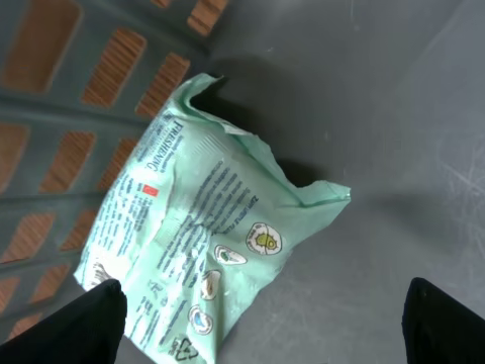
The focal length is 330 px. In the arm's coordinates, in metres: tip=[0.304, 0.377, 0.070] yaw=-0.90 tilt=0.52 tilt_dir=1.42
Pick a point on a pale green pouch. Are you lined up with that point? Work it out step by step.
Pale green pouch: pixel (204, 220)
Spot straight below the gripper: (268, 273)
Offset right in the picture: about -0.021 m
Offset up in the picture: about 0.018 m
Picture right, in the arm's axes = (cos(yaw), sin(yaw)) = (cos(-0.90), sin(-0.90)) = (0.622, -0.783)
Picture up, in the arm's axes = (-sin(yaw), cos(yaw)) = (0.783, 0.622)
Move = offset right * picture right + offset up * picture up = -0.021 * (0.622, -0.783) + 0.018 * (0.783, 0.622) = (0.001, 0.028) m
Goal = tip + move = (0.304, 0.377) + (0.001, 0.028) = (0.305, 0.405) m
Distance to move = sqrt(0.001^2 + 0.028^2) = 0.028 m
Lined up (within 0.02 m)? 0.028 >= 0.02, so no
